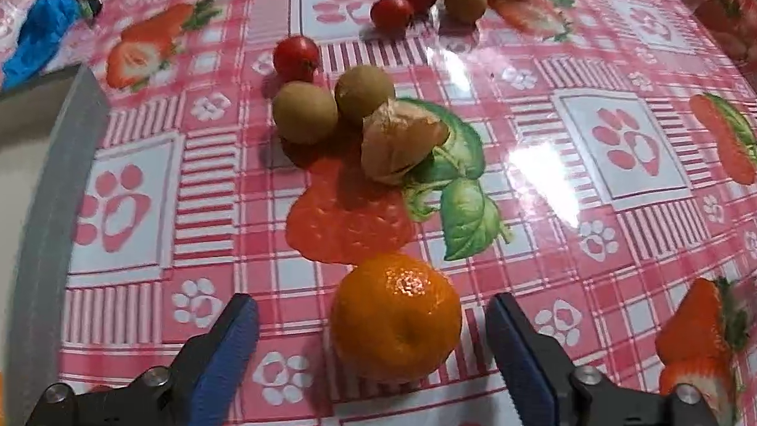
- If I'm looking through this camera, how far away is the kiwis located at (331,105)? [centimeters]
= 14.2
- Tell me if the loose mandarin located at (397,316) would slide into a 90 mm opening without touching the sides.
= Yep
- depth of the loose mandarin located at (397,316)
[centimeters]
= 9.3
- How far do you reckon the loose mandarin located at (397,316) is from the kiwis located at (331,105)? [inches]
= 3.4
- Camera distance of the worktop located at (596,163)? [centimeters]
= 15.4
